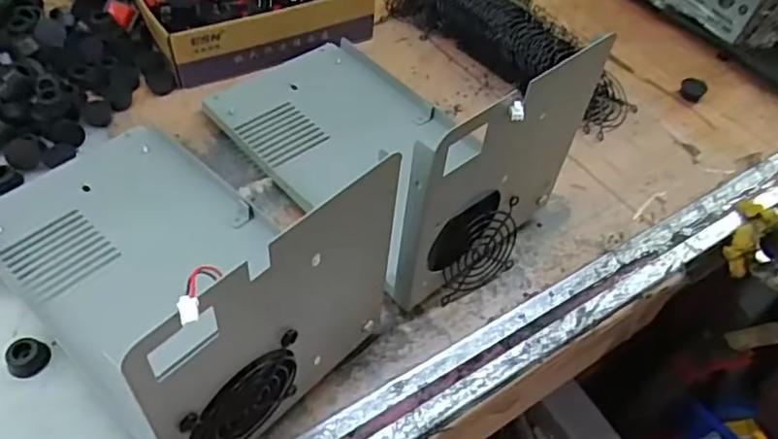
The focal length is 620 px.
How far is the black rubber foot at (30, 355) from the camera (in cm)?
39.2
